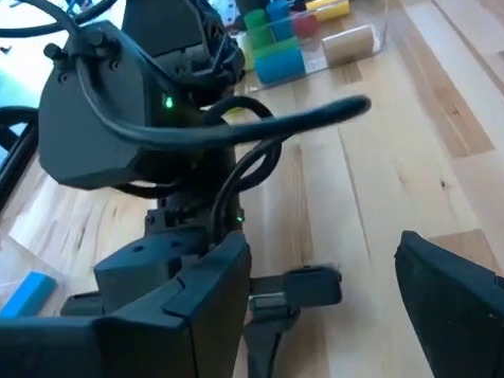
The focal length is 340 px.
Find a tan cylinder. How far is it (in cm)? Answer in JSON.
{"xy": [348, 45], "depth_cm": 43.1}
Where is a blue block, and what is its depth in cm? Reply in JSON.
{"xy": [27, 302], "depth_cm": 32.1}
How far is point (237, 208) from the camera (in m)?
0.237
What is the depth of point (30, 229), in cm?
41.1
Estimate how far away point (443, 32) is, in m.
0.435
